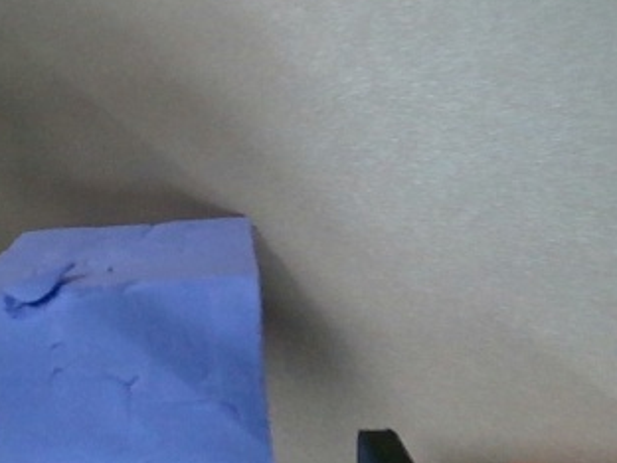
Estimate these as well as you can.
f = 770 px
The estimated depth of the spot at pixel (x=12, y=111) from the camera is 0.193 m.
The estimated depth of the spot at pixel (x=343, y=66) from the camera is 0.198 m.
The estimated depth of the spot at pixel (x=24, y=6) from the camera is 0.187 m.
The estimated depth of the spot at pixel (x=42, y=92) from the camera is 0.192 m.
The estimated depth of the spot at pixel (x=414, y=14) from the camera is 0.197 m.
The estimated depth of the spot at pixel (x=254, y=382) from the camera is 0.152 m.
